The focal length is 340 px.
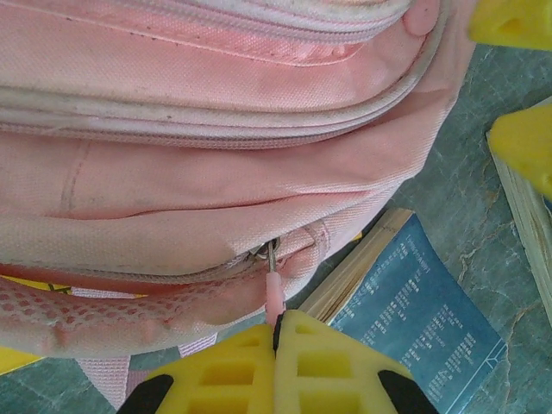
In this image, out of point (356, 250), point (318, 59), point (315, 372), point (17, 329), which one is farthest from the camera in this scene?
point (356, 250)

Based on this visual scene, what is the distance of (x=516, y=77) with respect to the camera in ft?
0.753

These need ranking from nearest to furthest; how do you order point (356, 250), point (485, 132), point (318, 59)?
point (318, 59) → point (356, 250) → point (485, 132)

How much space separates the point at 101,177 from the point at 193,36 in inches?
1.95

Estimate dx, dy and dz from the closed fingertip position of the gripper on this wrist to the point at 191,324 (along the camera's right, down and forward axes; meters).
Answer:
(-0.026, 0.001, 0.010)

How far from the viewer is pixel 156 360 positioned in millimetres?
167

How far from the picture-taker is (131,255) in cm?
9.7

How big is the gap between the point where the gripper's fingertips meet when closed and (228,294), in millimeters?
22

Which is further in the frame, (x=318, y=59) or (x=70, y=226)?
(x=318, y=59)

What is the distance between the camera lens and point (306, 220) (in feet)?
0.362

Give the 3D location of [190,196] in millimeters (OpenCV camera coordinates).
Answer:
(-25, -4, 104)

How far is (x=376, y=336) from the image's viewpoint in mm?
191

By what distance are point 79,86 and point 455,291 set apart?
0.222 m

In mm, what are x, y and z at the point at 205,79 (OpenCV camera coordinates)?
(-20, -38, 100)

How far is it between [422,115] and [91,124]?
0.113 m

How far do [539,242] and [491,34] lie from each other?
0.649 ft

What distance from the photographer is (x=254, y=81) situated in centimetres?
10.7

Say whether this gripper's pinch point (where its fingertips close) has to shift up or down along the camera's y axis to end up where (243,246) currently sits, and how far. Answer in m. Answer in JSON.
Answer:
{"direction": "up", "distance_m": 0.023}

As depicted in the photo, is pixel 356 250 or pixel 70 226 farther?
pixel 356 250

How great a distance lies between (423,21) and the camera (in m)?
0.128

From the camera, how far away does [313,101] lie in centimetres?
11.5

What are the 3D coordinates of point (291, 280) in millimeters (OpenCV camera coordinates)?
(7, 24, 113)

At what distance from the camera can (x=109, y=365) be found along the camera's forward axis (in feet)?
0.475

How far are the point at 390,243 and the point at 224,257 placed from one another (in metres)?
0.110

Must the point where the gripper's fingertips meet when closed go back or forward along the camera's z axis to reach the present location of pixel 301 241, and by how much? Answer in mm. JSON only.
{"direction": "forward", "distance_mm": 20}

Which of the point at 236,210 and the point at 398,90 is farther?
the point at 398,90

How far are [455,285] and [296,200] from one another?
154 millimetres
